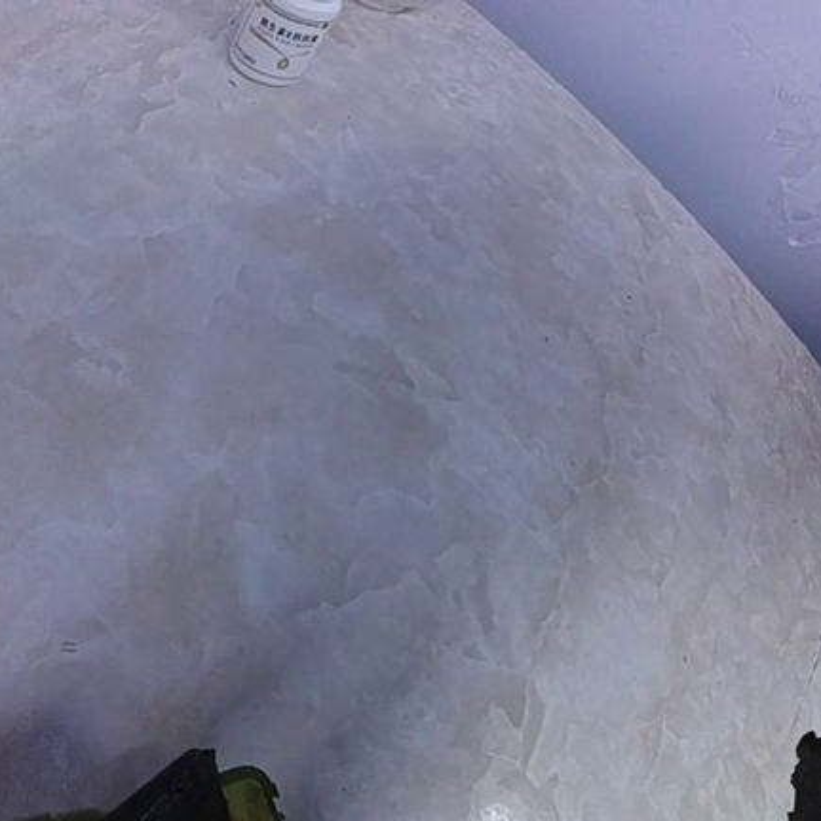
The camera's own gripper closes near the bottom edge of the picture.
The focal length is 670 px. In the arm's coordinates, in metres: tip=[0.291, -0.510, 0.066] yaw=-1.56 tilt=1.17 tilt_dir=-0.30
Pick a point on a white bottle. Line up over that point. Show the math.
White bottle: pixel (274, 46)
Spot straight below the gripper: (361, 811)
Gap right in the image ≈ -0.081 m
Gap up in the image ≈ 0.242 m
Image right, in the arm's axes = (cos(yaw), sin(yaw)) = (cos(-1.56), sin(-1.56)) = (0.011, -1.000)
Image up, in the arm's axes = (-sin(yaw), cos(yaw)) = (1.000, 0.011)
Move = gap right × image right + gap up × image up = -0.081 × (0.011, -1.000) + 0.242 × (1.000, 0.011) = (0.241, 0.084) m
Goal = tip + move = (0.291, -0.510) + (0.241, 0.084) = (0.532, -0.426) m
Length of the move = √(0.241² + 0.084²) = 0.255 m
Lined up to begin with (within 0.02 m)? 0.255 ≥ 0.02, so no
